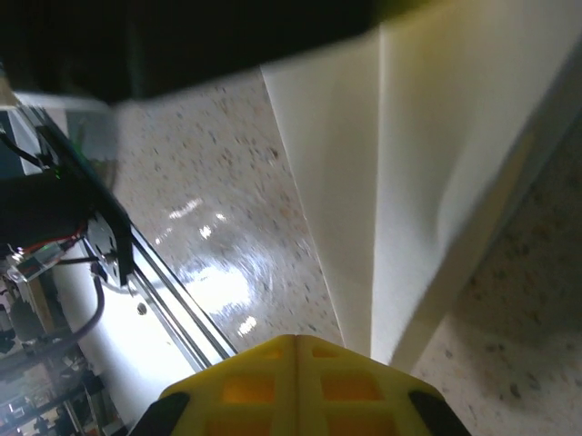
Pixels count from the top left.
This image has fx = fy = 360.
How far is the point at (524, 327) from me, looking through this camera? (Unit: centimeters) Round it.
8 cm
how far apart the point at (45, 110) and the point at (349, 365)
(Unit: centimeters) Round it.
41 cm
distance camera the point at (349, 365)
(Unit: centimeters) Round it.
7 cm
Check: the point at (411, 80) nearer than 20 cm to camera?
Yes
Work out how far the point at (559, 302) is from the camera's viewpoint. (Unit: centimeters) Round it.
8 cm
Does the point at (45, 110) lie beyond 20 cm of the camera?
Yes
